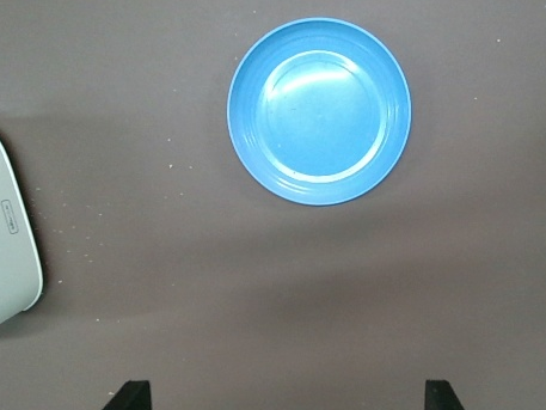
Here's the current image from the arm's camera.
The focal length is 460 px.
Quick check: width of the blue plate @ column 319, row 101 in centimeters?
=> 19.8 cm
